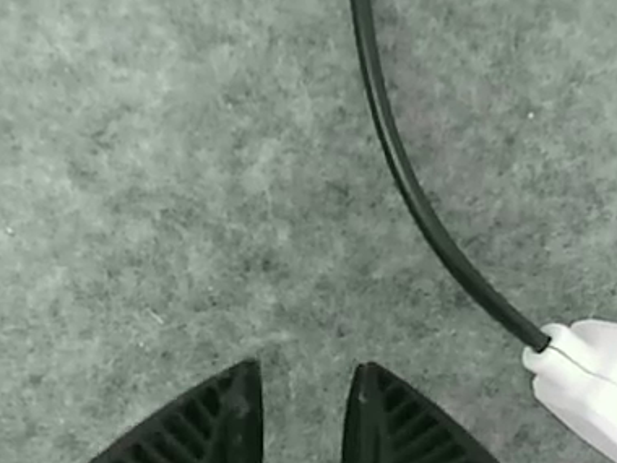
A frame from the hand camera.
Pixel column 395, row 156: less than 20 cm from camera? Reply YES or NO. YES
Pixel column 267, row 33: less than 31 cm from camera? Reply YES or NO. YES
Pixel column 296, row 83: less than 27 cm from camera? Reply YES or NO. YES
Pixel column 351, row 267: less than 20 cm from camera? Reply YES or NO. YES
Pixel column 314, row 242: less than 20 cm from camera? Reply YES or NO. YES
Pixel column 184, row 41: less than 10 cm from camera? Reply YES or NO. NO
